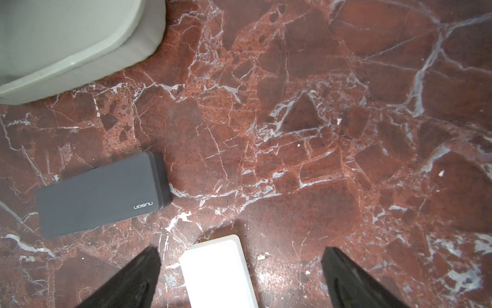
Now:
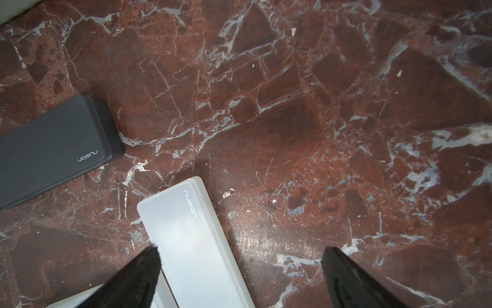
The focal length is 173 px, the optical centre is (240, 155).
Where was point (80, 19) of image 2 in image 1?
[151, 85]
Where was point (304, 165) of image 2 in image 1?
[340, 243]
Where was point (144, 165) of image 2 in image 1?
[187, 216]
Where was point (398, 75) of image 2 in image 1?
[440, 174]
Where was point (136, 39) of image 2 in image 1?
[196, 107]
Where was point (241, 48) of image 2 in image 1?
[289, 128]
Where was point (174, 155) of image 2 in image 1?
[216, 211]
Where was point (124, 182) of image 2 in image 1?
[167, 228]
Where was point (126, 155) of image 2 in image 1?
[172, 204]
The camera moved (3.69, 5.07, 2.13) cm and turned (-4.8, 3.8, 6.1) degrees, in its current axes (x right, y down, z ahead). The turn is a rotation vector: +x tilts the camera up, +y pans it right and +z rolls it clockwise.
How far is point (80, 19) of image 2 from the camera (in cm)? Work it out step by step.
Match in image 1: (151, 85)
Lens distortion: small, but non-square pixels can throw off triangulation
Estimated depth ≈ 19.5 cm
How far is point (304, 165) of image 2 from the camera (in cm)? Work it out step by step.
Match in image 1: (340, 243)
Lens distortion: small, but non-square pixels can throw off triangulation
Estimated depth ≈ 17.6 cm
